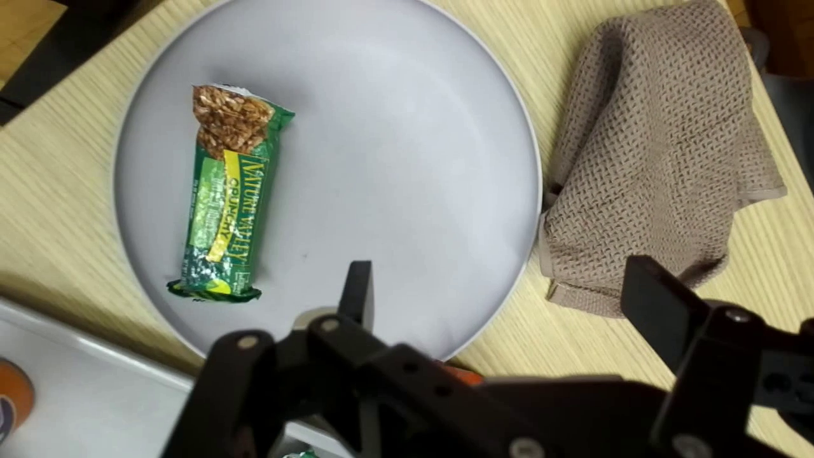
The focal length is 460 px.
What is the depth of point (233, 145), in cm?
26.4
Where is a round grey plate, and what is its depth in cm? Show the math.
Pixel: (382, 166)
Edges: (113, 174), (539, 181)
Apparent size = √((539 - 113)² + (181 - 174)²) = 426 px
Physical size ≈ 26.2 cm
Distance from the camera = focal length × physical size / apparent size = 460 × 26.2 / 426 = 28.3 cm
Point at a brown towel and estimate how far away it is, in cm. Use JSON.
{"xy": [654, 152], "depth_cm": 28.1}
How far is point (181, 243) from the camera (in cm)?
29.2
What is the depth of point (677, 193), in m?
0.303
